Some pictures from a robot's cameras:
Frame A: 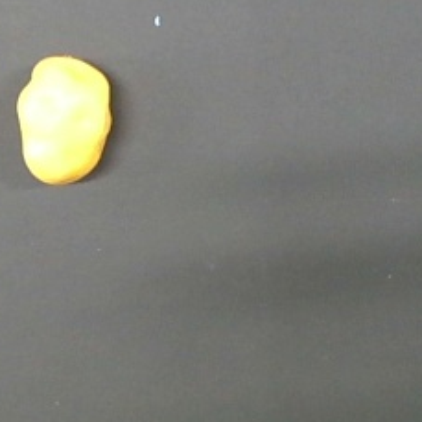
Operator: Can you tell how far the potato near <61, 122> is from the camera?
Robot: 50.5 cm
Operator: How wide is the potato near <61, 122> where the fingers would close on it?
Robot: 6.9 cm
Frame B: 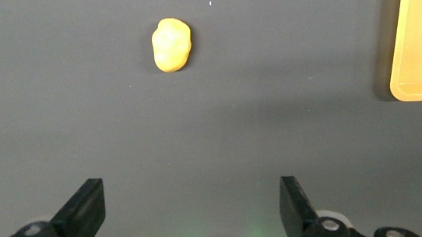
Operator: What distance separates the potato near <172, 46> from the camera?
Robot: 50.9 cm
